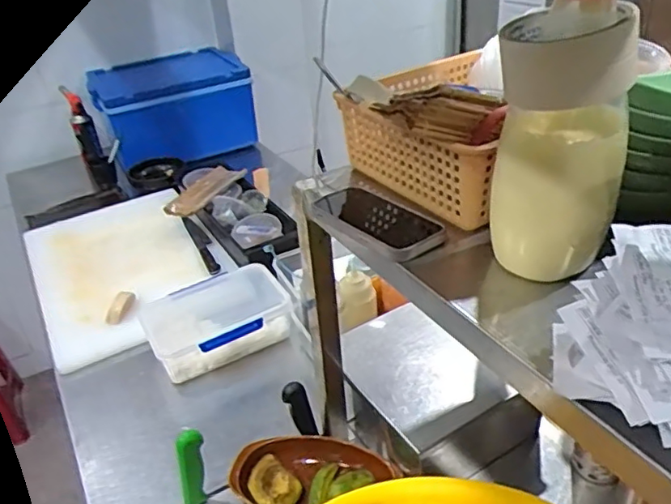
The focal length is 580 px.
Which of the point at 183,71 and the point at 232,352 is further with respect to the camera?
the point at 183,71

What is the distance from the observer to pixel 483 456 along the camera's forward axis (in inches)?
32.26

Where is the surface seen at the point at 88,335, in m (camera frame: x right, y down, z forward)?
(-0.463, 0.156, 1.094)

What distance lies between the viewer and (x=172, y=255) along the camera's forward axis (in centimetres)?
126.0

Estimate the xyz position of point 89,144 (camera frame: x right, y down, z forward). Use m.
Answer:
(-0.690, -0.301, 1.637)

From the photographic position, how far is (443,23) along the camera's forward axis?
2.333 meters

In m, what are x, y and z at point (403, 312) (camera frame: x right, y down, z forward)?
(0.107, 0.095, 0.915)

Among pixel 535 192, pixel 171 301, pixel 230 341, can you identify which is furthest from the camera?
pixel 171 301

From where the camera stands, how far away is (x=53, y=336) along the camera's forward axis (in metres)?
1.103

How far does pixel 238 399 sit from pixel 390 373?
32.2 cm

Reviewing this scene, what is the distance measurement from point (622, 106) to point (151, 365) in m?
0.889

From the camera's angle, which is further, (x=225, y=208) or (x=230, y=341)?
(x=225, y=208)

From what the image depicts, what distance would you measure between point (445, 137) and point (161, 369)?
0.740 m

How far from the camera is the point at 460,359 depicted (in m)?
0.804

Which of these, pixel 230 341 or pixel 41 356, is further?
pixel 41 356

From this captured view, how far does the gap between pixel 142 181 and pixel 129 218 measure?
0.766 ft

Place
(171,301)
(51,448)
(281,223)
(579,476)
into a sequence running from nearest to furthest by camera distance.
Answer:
(579,476) < (171,301) < (281,223) < (51,448)

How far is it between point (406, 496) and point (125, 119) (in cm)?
125.7

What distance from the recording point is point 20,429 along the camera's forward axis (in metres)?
2.040

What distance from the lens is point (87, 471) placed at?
0.876 metres

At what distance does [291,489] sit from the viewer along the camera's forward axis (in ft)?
2.608

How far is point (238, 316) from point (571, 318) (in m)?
0.784

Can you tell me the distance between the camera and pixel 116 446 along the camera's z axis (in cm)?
91.6
